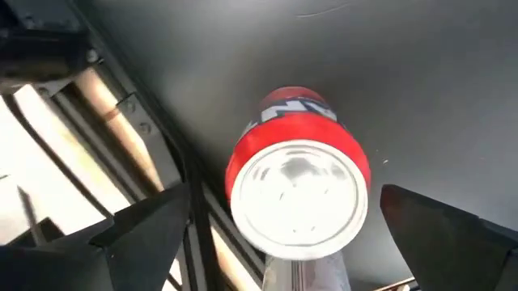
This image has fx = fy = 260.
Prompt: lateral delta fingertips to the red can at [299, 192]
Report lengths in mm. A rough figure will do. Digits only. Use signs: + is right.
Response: 5

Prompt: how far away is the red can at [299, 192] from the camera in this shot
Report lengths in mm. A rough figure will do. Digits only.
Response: 106

